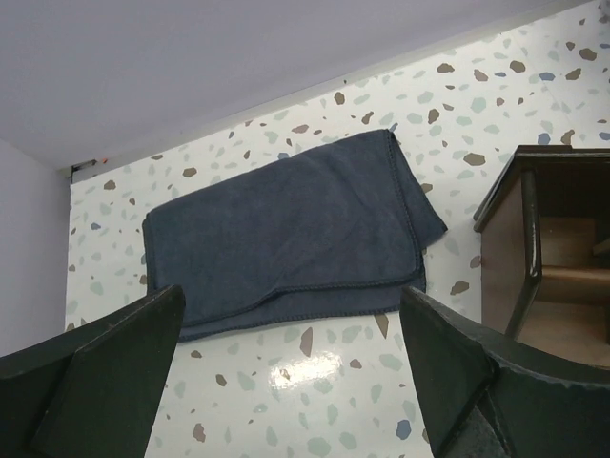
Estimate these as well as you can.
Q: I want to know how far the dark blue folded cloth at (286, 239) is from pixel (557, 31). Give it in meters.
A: 0.390 m
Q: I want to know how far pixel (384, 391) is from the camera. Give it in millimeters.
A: 328 mm
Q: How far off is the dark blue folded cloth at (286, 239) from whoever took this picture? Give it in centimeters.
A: 38.8 cm
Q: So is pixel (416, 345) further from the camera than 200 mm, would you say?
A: nope
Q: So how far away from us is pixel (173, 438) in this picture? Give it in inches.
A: 13.9 in
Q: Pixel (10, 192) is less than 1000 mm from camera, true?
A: yep
